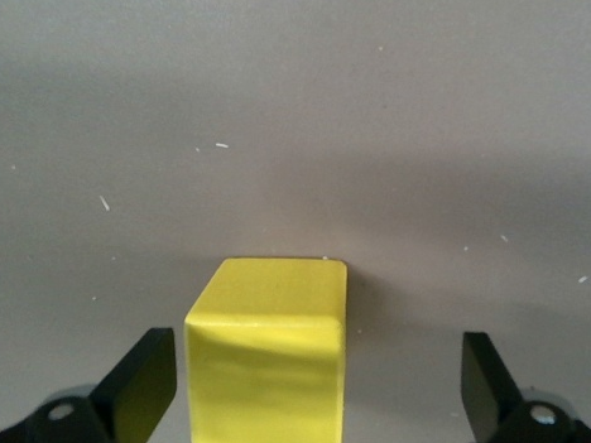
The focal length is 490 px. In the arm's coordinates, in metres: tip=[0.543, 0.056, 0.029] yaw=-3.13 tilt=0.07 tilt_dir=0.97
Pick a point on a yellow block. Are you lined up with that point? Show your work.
Yellow block: pixel (267, 324)
Going straight down, the gripper lands at: (323, 343)
Offset right in the image ≈ -0.016 m
Offset up in the image ≈ 0.013 m
Image right, in the arm's axes = (cos(yaw), sin(yaw)) = (cos(-3.13), sin(-3.13)) = (-1.000, -0.012)
Image up, in the arm's axes = (-sin(yaw), cos(yaw)) = (0.012, -1.000)
Move = offset right * image right + offset up * image up = -0.016 * (-1.000, -0.012) + 0.013 * (0.012, -1.000) = (0.016, -0.013) m
Target = tip + move = (0.543, 0.056) + (0.016, -0.013) = (0.559, 0.043) m
Distance to move = sqrt(0.016^2 + (-0.013)^2) = 0.021 m
Lined up (within 0.02 m)? 0.021 >= 0.02, so no
